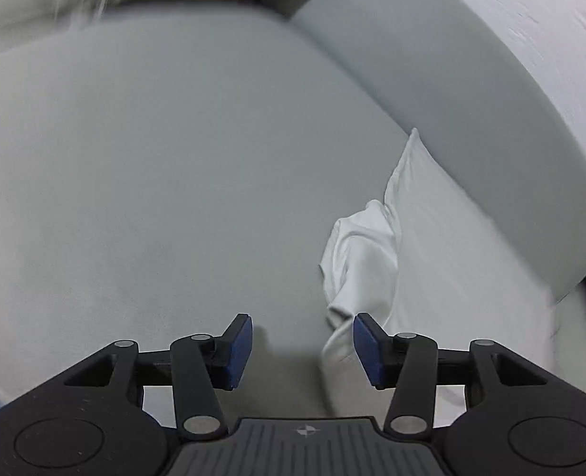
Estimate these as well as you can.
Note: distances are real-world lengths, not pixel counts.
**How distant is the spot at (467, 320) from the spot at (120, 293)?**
about 13.4 in

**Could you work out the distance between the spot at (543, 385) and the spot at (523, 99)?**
about 24.6 in

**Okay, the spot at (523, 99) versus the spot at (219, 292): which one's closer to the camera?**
the spot at (219, 292)

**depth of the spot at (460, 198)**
about 19.8 in

